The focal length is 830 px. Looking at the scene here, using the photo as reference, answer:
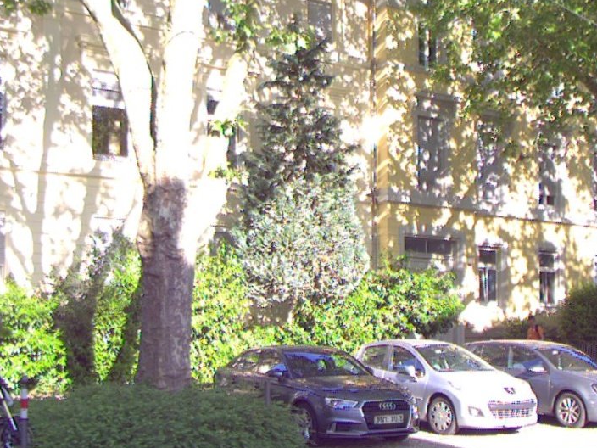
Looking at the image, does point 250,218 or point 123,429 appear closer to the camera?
point 123,429

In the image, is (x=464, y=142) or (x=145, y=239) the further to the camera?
(x=464, y=142)

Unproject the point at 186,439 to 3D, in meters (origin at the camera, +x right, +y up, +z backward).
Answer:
(-1.31, -2.40, -9.48)

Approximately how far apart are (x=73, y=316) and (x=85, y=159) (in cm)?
540

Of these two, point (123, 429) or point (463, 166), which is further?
point (463, 166)

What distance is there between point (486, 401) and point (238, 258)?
29.6 ft

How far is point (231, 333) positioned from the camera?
20345mm

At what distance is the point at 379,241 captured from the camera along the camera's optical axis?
87.6ft

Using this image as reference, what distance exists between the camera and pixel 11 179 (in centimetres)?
2082

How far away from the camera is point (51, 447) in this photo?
8.95 meters

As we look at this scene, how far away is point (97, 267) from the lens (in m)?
18.6

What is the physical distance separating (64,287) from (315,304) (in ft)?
21.3

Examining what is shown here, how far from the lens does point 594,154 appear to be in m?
34.4

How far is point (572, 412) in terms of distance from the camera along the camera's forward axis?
1473cm

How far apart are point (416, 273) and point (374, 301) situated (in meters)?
1.55

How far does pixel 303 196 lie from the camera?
20.8 m

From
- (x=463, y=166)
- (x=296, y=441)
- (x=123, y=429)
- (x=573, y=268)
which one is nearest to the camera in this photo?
(x=123, y=429)

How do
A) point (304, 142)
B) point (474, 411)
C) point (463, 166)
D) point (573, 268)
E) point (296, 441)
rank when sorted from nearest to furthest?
point (296, 441) < point (474, 411) < point (304, 142) < point (463, 166) < point (573, 268)

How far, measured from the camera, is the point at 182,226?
37.1 ft

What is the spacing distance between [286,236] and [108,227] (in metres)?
4.30

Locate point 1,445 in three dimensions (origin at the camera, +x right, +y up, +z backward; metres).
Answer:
(-3.40, -2.41, -9.14)

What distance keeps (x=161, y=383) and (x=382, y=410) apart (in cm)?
313

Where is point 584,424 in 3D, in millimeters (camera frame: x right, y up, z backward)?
(4813, -3272, -14224)
